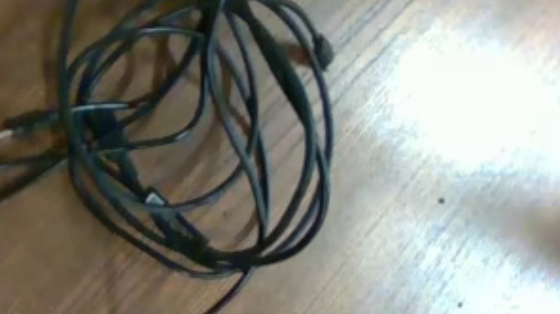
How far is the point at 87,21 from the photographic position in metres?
0.273

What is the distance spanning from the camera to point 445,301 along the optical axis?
1.250ft

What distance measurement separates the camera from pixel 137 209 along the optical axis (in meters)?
0.285

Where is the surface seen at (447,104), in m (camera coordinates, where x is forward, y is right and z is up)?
(0.377, 0.101, 0.032)

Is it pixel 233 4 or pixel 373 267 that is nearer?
pixel 233 4

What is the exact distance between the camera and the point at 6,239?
0.259 m

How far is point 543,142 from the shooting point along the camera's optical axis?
0.420m

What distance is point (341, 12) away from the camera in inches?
13.30

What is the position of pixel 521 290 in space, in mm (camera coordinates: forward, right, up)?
(413, 159, -88)

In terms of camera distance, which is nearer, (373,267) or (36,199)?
(36,199)

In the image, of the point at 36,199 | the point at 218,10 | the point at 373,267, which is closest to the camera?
the point at 36,199

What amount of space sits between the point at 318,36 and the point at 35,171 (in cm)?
15.8

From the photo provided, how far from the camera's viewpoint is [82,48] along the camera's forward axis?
27.2 cm

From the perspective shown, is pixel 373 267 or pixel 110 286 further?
pixel 373 267

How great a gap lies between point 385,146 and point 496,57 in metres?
0.104

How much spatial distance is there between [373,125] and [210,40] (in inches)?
4.33

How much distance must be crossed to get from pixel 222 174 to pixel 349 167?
7.6 centimetres

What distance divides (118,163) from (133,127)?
0.018 meters

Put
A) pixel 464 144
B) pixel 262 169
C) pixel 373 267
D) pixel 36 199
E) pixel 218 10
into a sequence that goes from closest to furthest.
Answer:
pixel 36 199 → pixel 218 10 → pixel 262 169 → pixel 373 267 → pixel 464 144

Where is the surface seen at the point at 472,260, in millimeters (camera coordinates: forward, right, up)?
(390, 120, -64)

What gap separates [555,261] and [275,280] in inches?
8.60

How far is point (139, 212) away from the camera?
28.7 centimetres

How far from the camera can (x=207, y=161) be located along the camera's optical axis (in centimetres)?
30.3
